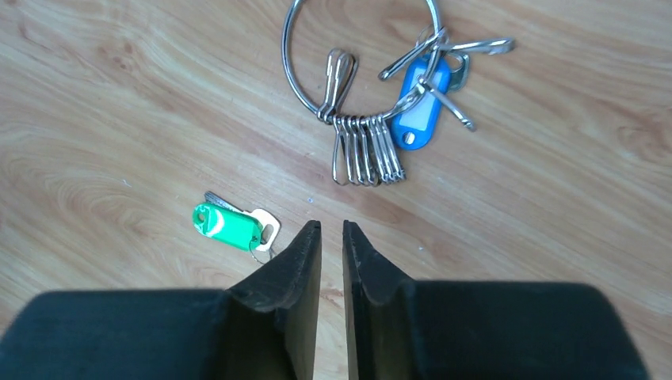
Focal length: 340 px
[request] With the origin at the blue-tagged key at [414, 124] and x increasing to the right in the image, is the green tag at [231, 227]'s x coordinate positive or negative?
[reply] negative
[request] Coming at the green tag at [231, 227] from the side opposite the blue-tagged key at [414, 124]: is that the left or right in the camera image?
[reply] left
